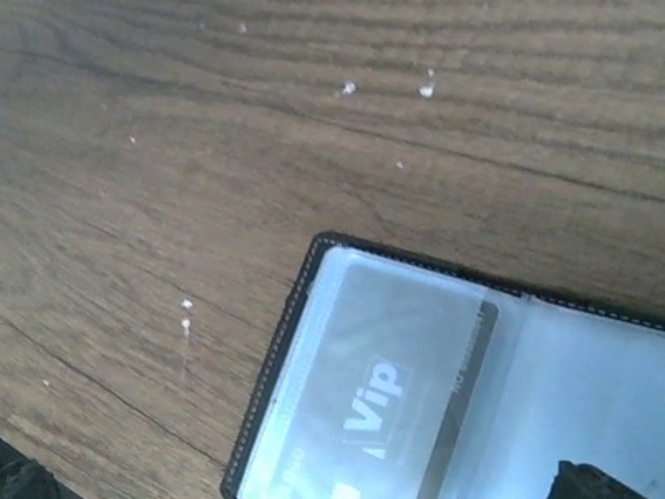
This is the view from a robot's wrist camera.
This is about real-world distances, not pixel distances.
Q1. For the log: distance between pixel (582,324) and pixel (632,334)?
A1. Approx. 1.3 cm.

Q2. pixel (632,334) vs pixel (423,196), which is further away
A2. Pixel (423,196).

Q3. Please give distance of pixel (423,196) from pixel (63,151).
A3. Approx. 19.3 cm.

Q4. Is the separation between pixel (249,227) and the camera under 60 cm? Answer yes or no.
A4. Yes.

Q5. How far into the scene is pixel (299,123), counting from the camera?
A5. Approx. 26.9 cm.

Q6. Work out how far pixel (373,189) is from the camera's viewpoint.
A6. Approx. 24.6 cm.

